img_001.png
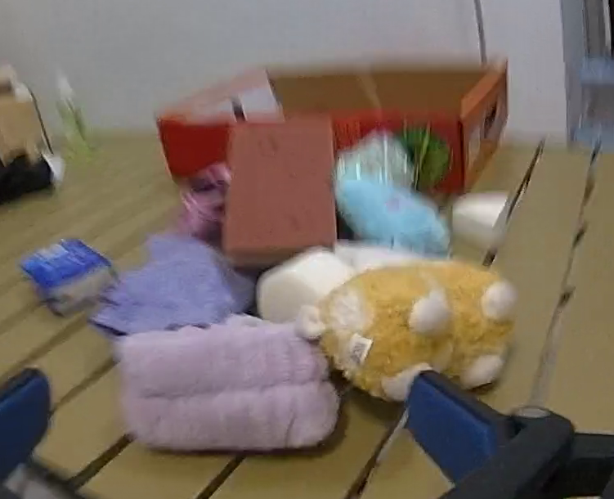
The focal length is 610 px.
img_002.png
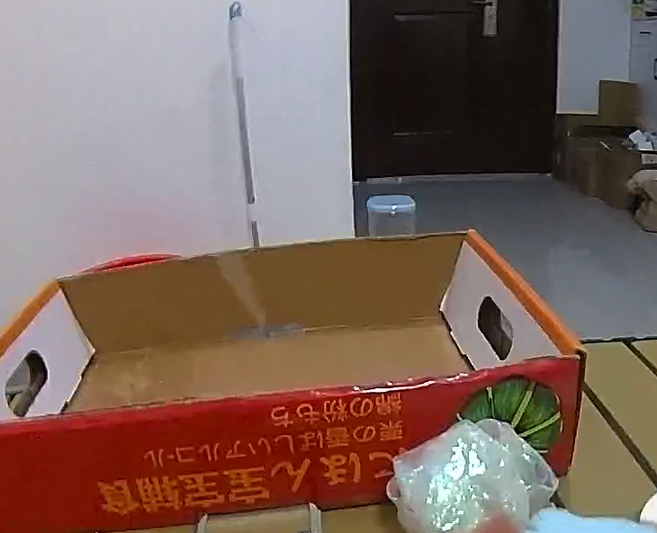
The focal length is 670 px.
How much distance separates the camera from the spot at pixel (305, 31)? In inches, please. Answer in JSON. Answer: {"answer_in": 56.6}
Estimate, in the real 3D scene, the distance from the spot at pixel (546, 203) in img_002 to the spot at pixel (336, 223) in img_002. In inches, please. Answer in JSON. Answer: {"answer_in": 74.1}
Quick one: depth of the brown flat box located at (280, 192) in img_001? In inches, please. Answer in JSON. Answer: {"answer_in": 15.3}
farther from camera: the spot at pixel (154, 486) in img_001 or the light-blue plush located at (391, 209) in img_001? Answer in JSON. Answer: {"answer": "light-blue plush located at (391, 209) in img_001"}
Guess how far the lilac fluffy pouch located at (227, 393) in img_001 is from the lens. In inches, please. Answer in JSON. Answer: {"answer_in": 10.1}
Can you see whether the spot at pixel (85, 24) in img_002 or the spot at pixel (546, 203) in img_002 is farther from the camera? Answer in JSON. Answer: {"answer": "spot at pixel (546, 203) in img_002"}
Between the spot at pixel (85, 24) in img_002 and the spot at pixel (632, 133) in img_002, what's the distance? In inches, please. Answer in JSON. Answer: {"answer_in": 110.9}
